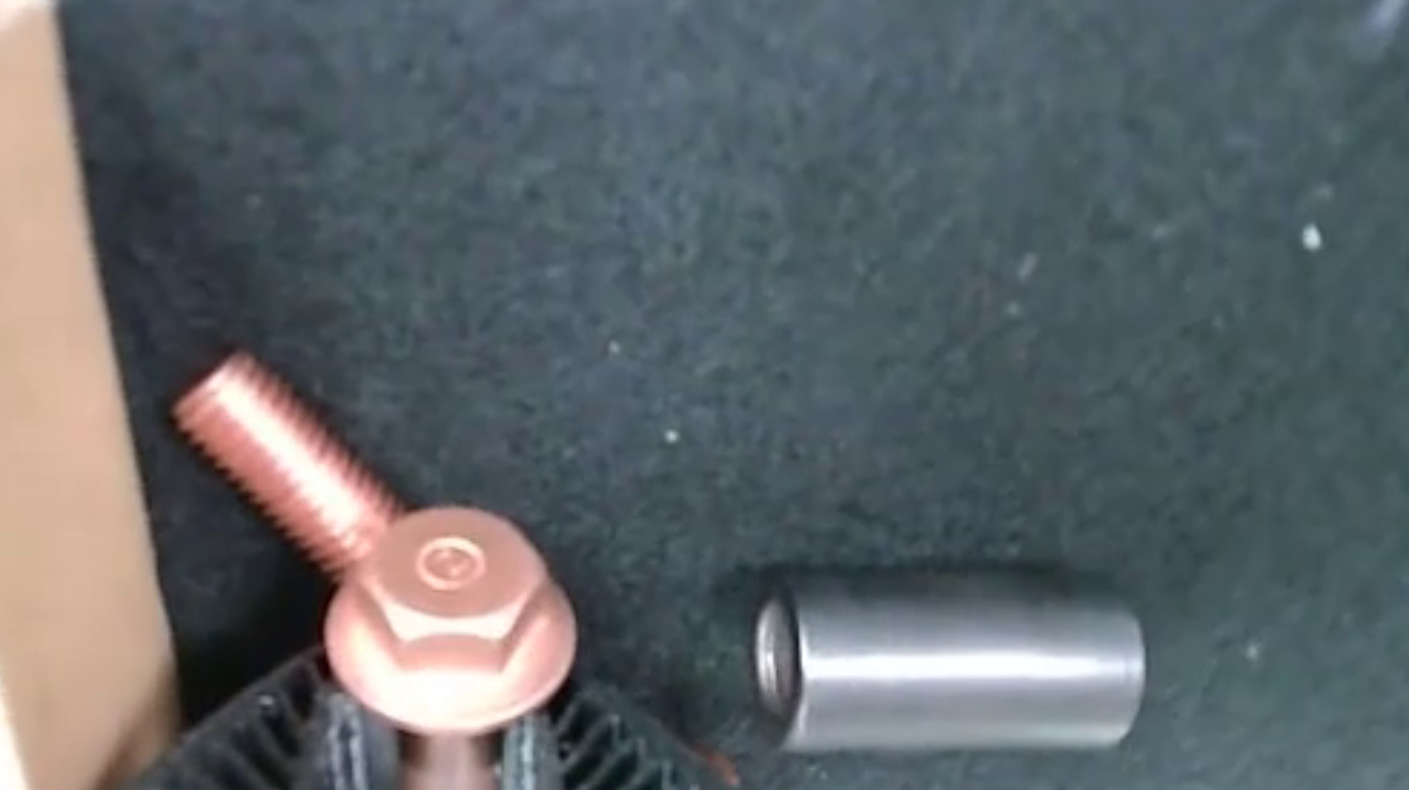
Which half of a non-mirrored copy of this photo contains the copper bolt at pixel [453, 625], left or right?
1. left
2. right
1

One statement says the copper bolt at pixel [453, 625] is right of the image centre; another says it is left. Which should be accepted, the first or the second?
1. the first
2. the second
2

